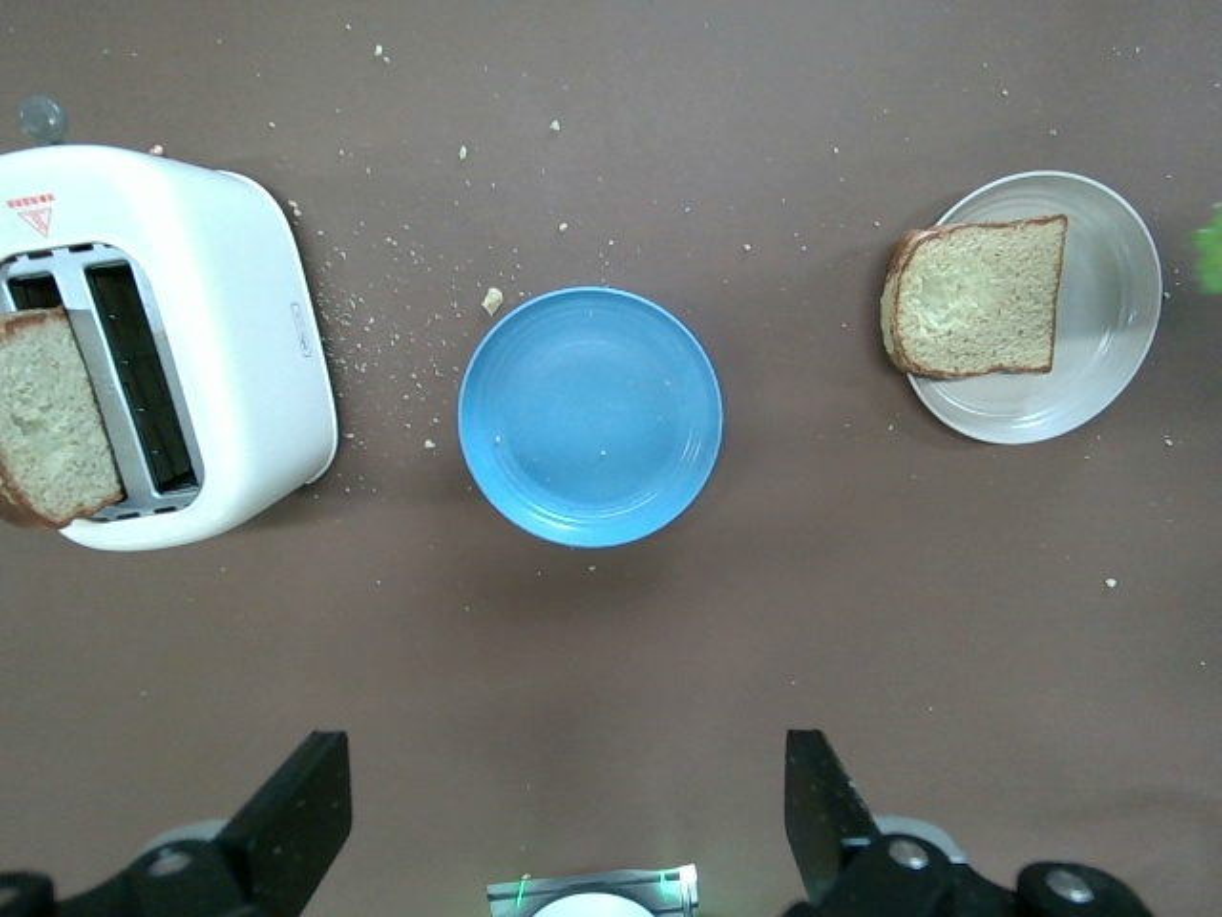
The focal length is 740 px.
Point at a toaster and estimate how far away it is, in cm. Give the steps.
Pixel: (172, 262)
Edge pixels: (115, 149), (215, 534)
Size in the image = sqrt((215 - 115)^2 + (534 - 149)^2) = 398 px
Real size: about 21.1 cm
Depth = focal length * real size / size in the image = 740 * 21.1 / 398 = 39.2 cm
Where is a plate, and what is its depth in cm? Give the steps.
Pixel: (592, 396)
Edge pixels: (459, 417), (720, 417)
Size in the image = 720 - 459 = 261 px
Real size: about 19.7 cm
Depth = focal length * real size / size in the image = 740 * 19.7 / 261 = 55.9 cm
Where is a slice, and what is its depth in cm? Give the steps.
Pixel: (974, 287)
Edge pixels: (971, 224), (981, 373)
Size in the image = sqrt((981 - 971)^2 + (373 - 224)^2) = 149 px
Real size: about 10.6 cm
Depth = focal length * real size / size in the image = 740 * 10.6 / 149 = 52.6 cm
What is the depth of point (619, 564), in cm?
61.1
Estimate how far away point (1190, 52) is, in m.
0.523
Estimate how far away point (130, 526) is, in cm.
42.3
